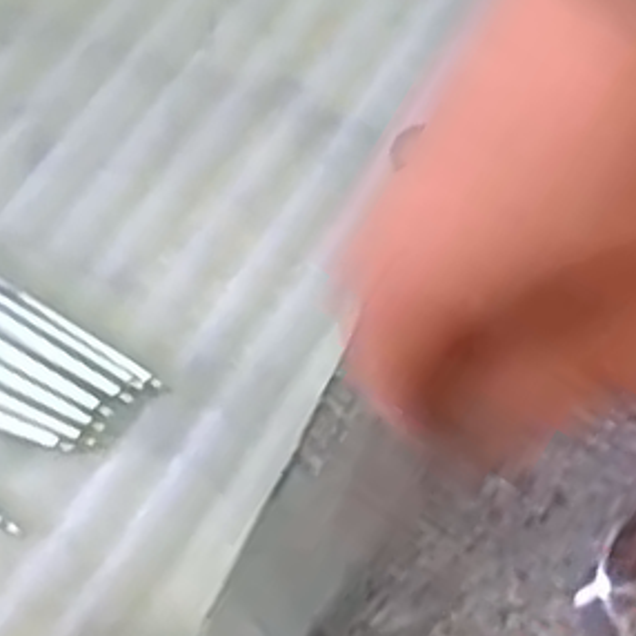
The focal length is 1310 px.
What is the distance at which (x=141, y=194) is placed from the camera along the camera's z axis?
1.275ft

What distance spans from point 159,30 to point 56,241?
0.083m

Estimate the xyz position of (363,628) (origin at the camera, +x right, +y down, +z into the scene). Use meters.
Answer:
(0.010, 0.067, 0.292)

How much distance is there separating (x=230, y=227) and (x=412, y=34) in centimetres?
9.0

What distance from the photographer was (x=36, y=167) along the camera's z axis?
390 mm

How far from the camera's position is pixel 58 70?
405 mm

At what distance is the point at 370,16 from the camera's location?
16.57 inches

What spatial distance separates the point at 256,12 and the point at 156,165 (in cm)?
6.7

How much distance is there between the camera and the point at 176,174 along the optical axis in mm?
392

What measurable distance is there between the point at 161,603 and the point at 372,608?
7.3 centimetres

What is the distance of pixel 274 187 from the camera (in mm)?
392

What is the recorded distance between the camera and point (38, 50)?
40.7 cm

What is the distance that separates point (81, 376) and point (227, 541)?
6.1 cm

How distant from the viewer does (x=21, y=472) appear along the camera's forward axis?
0.354 m

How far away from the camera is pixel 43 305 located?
368 millimetres

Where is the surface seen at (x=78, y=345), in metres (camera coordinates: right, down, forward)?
(-0.067, 0.008, 0.365)

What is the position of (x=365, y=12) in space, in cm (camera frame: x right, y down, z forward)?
(1.6, -10.0, 42.2)
